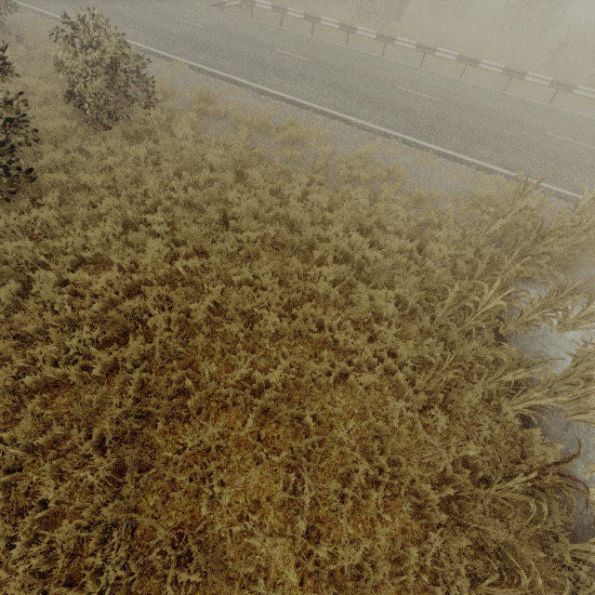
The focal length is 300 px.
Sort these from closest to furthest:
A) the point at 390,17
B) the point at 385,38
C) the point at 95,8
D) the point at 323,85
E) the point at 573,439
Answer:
the point at 573,439, the point at 95,8, the point at 323,85, the point at 385,38, the point at 390,17

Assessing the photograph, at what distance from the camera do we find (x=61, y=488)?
3.79 m

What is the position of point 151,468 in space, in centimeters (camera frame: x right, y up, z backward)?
(-208, -242, -422)

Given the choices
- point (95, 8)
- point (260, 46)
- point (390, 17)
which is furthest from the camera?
point (390, 17)

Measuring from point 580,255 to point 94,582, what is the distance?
1018cm

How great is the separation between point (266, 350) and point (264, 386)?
30.3 inches

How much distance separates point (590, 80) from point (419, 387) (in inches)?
740

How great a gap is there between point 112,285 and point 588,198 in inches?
412

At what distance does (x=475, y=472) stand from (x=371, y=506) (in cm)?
177

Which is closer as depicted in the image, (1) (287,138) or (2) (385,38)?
(1) (287,138)

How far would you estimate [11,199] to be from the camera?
649 centimetres

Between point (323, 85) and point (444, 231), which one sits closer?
point (444, 231)

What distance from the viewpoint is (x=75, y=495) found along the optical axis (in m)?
3.96

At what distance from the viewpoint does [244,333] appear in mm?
5578

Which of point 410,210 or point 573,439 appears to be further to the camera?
point 410,210

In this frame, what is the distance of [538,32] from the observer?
817 inches

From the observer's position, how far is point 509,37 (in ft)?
62.2

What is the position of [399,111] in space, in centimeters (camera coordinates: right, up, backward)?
(375, 687, -1097)

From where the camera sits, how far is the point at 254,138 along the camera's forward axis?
30.8 feet

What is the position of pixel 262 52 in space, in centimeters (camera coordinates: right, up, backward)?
(-154, 1079, -1311)

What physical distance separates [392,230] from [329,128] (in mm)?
5128

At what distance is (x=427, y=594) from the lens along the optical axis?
12.2 ft

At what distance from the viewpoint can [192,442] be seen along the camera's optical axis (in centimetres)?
410
